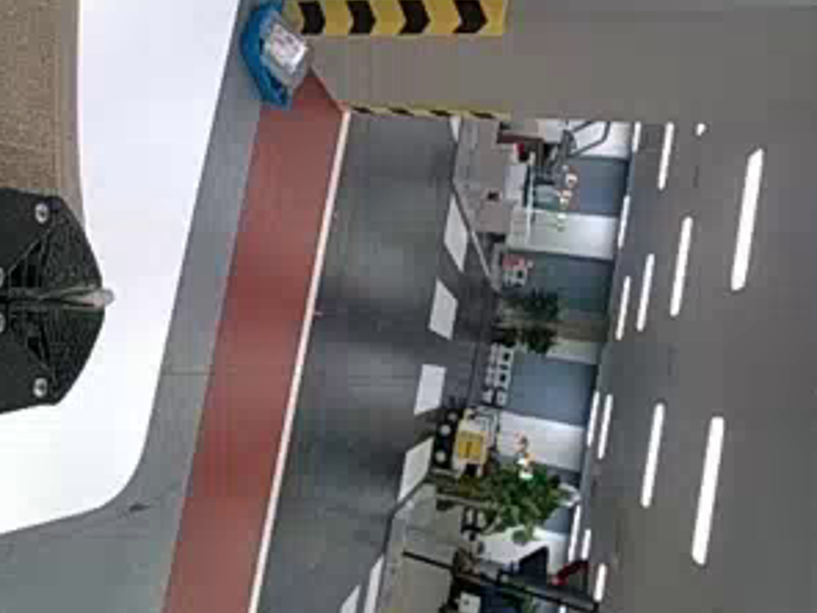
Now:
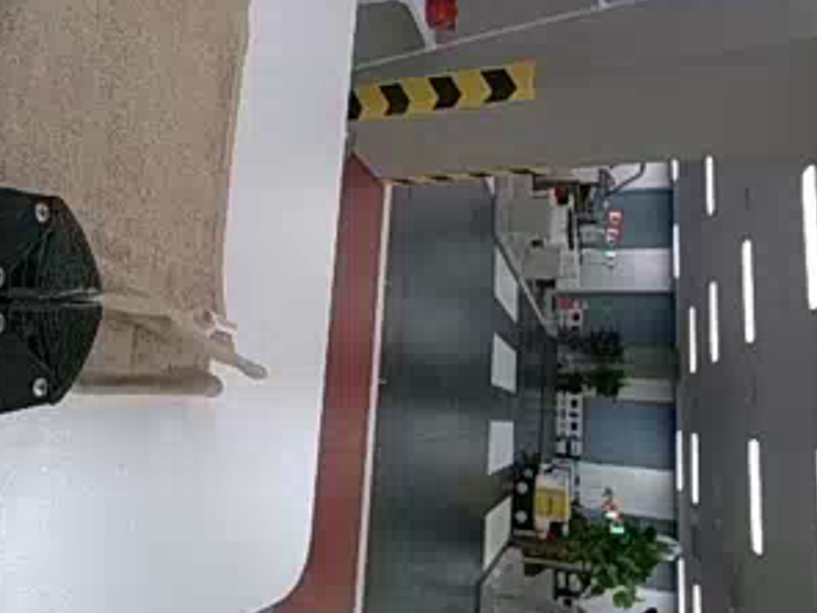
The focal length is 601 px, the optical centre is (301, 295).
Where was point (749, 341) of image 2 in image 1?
[673, 314]
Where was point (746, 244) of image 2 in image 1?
[687, 222]
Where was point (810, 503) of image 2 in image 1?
[697, 465]
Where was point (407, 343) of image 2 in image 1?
[347, 279]
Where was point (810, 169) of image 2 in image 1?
[757, 155]
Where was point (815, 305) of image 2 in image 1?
[737, 286]
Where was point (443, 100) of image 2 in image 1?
[410, 25]
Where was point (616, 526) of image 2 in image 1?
[526, 472]
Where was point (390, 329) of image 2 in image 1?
[331, 263]
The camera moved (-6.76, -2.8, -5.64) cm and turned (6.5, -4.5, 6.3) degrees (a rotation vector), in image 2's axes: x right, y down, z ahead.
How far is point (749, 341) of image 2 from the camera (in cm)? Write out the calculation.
Match in image 1: (673, 314)
Lens distortion: small
With the camera's turn undone = (673, 314) rotated by (-6.5, 4.5, -6.3) degrees = (748, 339)
Disparity in y = 339 − 341 = -2 px, too small to triangulate
Depth ≈ 709.3 cm
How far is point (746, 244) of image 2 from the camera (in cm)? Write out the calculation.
Match in image 1: (687, 222)
Lens distortion: small
With the camera's turn undone = (687, 222) rotated by (-6.5, 4.5, -6.3) degrees = (745, 242)
Disparity in y = 242 − 244 = -2 px, too small to triangulate
Depth ≈ 735.7 cm
